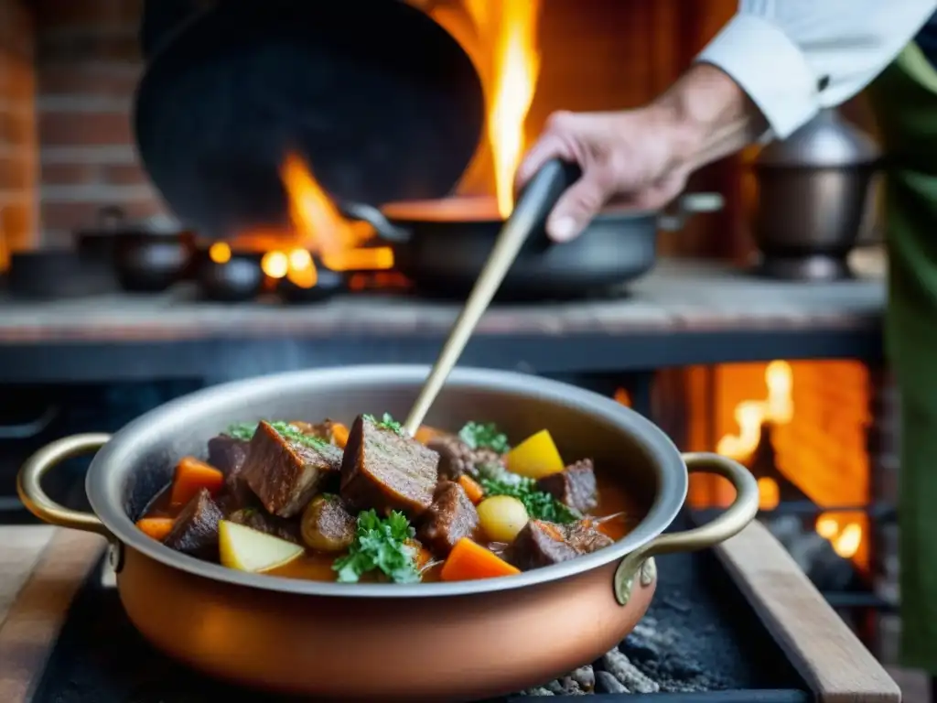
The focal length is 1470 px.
- distance from camera to the carrot slice at x=474, y=563, in feet?
- Approx. 2.4 ft.
- distance from camera to the metal pot lid at x=822, y=146, in feet?
- Approx. 4.9 ft.
- distance from camera to the beef chunk at x=554, y=543, in feet?
- Approx. 2.4 ft.
- distance from camera to the cast iron pot at x=540, y=264, in feet?
- Approx. 4.4 ft.
- distance from camera to the point at x=210, y=275, in feet?
- Approx. 4.7 ft.
